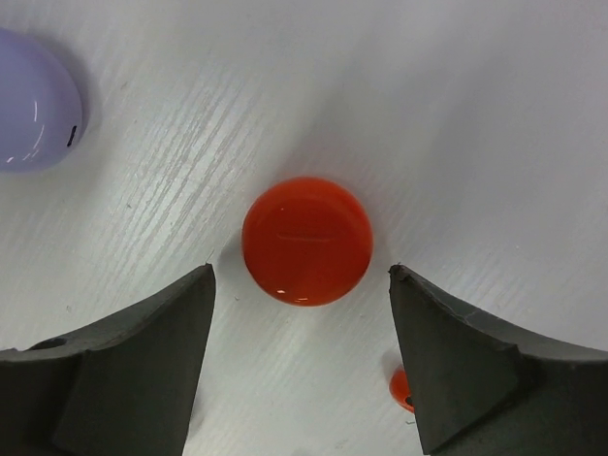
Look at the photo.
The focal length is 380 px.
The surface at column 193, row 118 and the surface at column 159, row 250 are 5.6cm apart.
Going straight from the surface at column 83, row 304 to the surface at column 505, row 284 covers 18.1cm.
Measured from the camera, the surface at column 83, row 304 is 16.6cm away.
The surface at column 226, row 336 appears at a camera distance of 16.7cm.
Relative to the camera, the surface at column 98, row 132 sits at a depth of 14.6cm.
